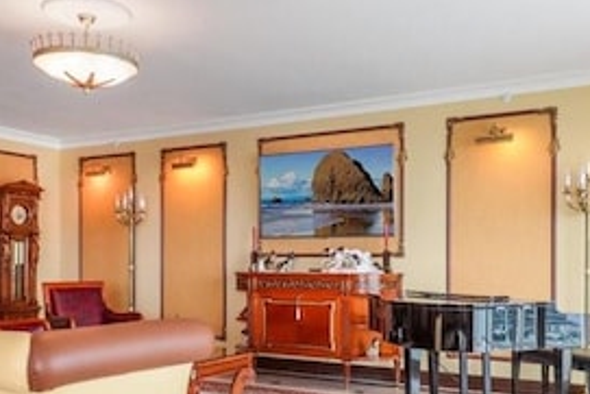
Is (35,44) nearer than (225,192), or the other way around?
(35,44)

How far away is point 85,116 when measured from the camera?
7558mm

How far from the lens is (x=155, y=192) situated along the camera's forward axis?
8.20 m

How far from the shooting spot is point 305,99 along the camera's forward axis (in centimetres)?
679

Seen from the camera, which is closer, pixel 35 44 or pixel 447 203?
pixel 35 44

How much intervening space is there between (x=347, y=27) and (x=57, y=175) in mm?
5508

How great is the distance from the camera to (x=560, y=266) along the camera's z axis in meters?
5.82

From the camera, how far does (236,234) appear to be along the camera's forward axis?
7.60 metres

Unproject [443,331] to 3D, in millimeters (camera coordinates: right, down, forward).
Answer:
(871, 799, 3926)

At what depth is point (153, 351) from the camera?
105 inches

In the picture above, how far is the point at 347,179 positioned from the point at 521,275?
1.97m

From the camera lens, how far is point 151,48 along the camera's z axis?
5.19 m

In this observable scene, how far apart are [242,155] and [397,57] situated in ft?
8.69

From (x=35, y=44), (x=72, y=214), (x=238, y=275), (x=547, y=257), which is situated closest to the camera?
(x=35, y=44)

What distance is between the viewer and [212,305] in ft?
25.2

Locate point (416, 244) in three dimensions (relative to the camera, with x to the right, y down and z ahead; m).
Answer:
(1.18, 0.48, 6.55)

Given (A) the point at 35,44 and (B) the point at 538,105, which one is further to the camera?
(B) the point at 538,105

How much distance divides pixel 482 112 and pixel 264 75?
203 centimetres

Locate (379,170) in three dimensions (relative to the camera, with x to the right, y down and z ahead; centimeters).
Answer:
(84, -24, 680)

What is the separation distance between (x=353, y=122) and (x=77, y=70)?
3.23 m

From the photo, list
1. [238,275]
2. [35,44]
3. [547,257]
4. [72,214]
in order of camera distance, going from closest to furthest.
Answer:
[35,44]
[547,257]
[238,275]
[72,214]

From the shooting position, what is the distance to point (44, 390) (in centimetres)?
228

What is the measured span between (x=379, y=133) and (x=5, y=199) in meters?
4.35
